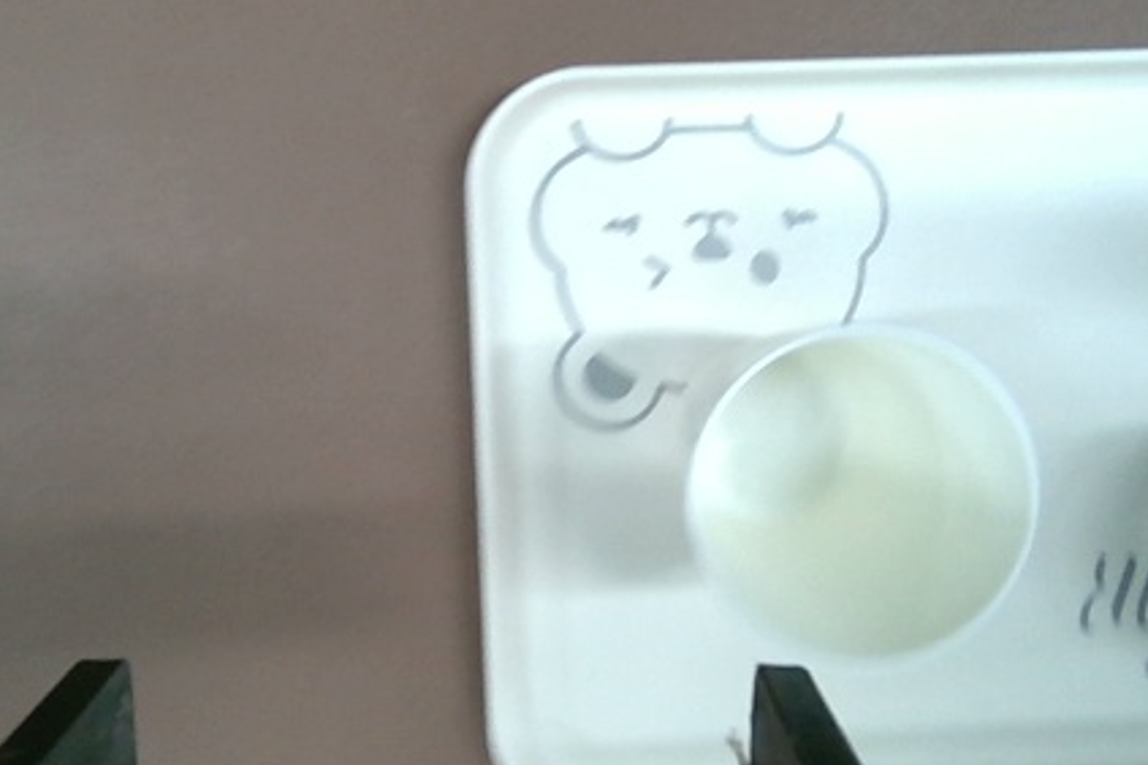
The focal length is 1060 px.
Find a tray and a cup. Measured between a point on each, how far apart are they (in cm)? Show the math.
Tray: pixel (1135, 229), depth ≈ 30.6 cm
Cup: pixel (864, 459), depth ≈ 31.0 cm
Gap across the image ≈ 10.4 cm
Depth gap = 31.0 − 30.6 = 0.4 cm
Total distance = √(gap across the image² + depth gap²) = √(10.4² + 0.4²) = 10.4 cm
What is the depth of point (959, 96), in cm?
30.2
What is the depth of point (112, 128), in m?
0.304
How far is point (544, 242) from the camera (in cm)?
30.4
